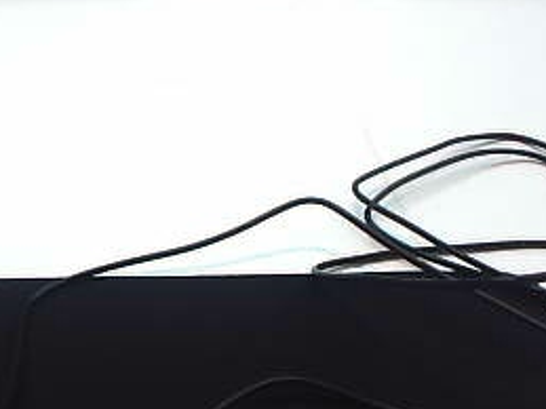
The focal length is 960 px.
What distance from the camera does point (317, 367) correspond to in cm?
32.5

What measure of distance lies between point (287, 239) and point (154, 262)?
0.06 meters

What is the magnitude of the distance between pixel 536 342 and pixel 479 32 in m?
0.28

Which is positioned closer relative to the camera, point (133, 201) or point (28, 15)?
point (133, 201)

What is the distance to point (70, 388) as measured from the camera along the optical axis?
30.7cm

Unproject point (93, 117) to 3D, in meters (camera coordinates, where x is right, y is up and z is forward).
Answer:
(-0.089, 0.044, 0.471)

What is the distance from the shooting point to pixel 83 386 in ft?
1.01

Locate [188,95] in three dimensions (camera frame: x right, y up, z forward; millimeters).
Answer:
(-43, 57, 497)

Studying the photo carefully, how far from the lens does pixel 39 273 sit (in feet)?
1.20

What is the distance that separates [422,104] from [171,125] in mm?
130

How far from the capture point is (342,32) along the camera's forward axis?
0.57m

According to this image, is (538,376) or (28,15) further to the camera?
(28,15)

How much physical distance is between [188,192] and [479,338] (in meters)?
0.14

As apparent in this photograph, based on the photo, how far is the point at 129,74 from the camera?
51.3cm

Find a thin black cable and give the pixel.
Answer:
[500,251]

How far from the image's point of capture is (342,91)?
509 millimetres

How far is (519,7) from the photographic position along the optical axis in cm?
62.2

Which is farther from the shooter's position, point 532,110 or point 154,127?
point 532,110
